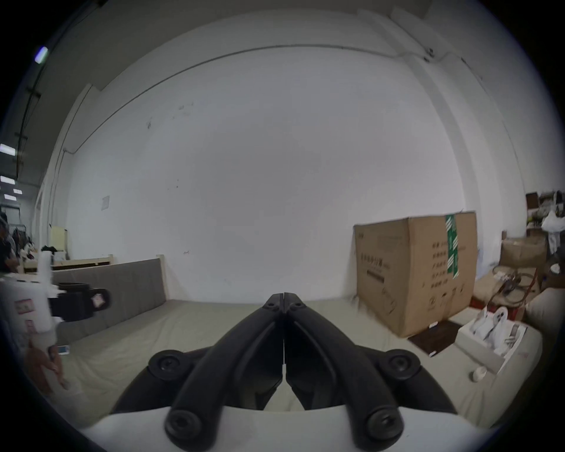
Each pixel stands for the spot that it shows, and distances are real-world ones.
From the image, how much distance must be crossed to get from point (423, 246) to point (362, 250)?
499mm

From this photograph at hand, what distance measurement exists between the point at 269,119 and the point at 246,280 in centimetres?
126.1

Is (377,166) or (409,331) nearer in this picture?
(409,331)

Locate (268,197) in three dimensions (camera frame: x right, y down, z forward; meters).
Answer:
(-0.099, -0.198, 1.151)

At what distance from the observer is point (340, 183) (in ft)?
3.688

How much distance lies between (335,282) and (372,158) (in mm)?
979

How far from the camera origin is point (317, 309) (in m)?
0.924

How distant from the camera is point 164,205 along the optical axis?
1198 millimetres

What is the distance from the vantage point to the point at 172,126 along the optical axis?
1.246 metres

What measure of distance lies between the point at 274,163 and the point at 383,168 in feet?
2.782

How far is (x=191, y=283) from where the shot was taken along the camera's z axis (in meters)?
1.145

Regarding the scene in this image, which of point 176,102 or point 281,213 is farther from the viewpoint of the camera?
point 176,102

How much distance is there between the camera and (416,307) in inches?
18.56

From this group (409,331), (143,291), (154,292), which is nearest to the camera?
(409,331)

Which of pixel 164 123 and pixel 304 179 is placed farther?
pixel 164 123

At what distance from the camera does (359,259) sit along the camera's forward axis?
103.5 cm

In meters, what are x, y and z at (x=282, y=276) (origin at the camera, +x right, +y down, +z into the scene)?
(0.004, 0.347, 1.114)

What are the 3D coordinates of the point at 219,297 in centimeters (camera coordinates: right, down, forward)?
(-47.0, 53.1, 112.6)

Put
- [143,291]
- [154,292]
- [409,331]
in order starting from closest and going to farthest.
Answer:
[409,331] → [143,291] → [154,292]

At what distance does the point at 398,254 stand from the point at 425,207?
0.924 metres

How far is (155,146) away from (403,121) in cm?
243.1

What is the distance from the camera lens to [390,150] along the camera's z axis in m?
1.101

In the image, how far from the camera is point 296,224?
1131 millimetres
